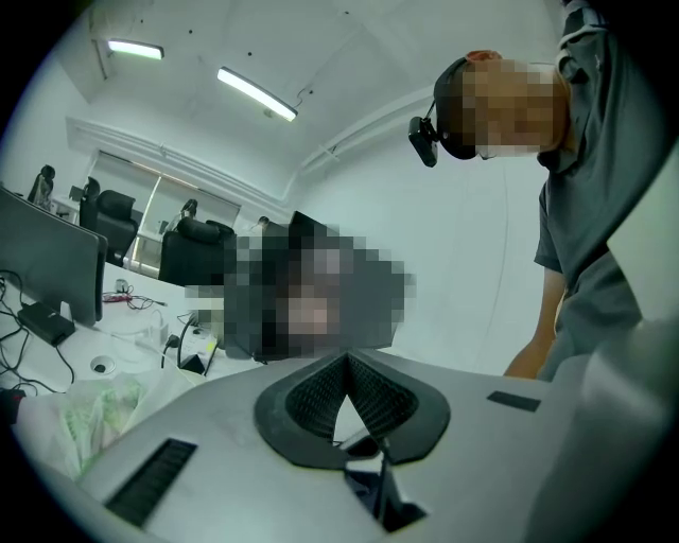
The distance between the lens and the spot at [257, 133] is 2.015m.
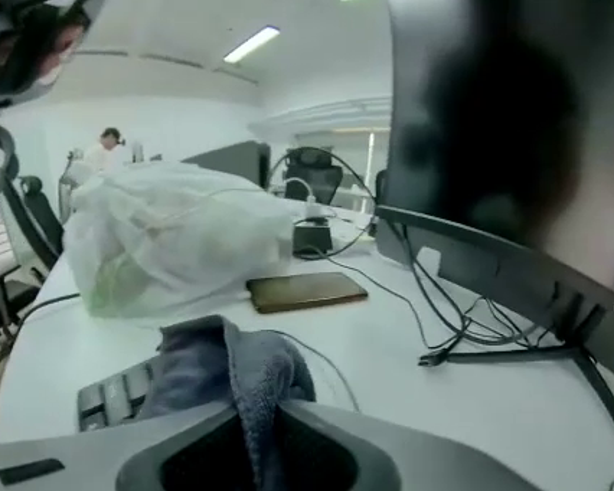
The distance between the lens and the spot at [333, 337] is 0.200m.
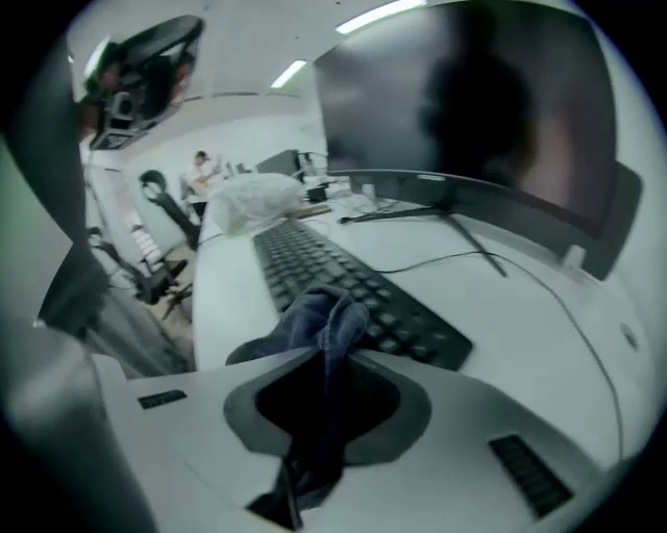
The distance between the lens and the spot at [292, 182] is 0.473m.
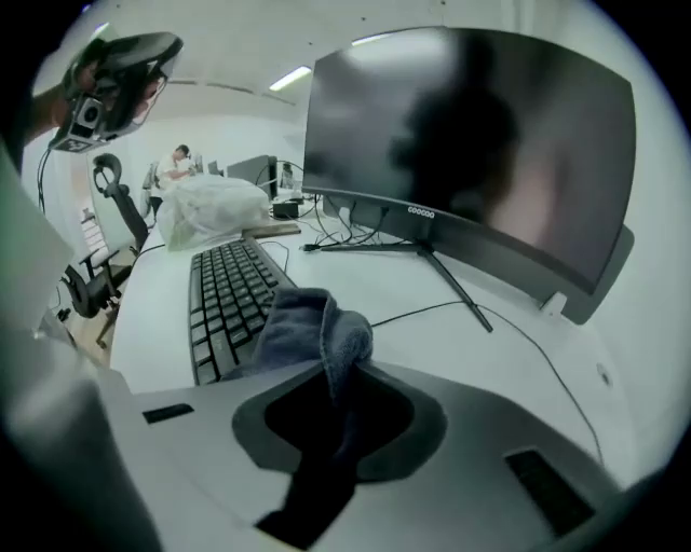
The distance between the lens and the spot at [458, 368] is 0.137m.
